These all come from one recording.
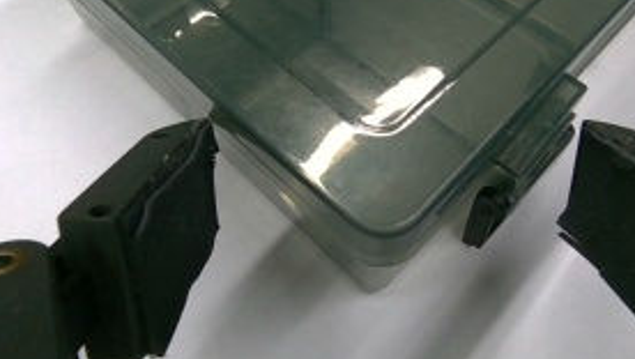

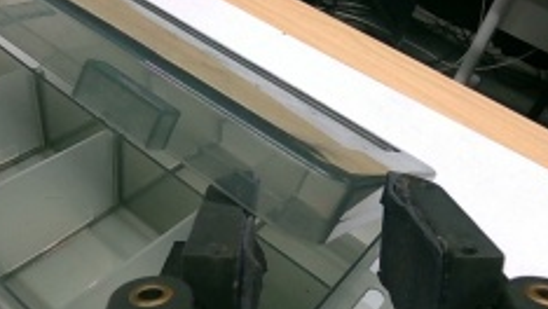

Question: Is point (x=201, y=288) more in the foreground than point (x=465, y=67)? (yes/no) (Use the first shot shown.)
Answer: No.

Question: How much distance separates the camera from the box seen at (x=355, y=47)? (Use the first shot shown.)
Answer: Somewhere near 94 mm.

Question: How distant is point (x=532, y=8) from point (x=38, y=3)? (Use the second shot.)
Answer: Somewhere around 1583 mm.

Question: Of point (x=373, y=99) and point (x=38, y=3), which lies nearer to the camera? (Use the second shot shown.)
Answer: Should be point (x=38, y=3).

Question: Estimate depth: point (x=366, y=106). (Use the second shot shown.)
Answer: Approximately 311 mm.

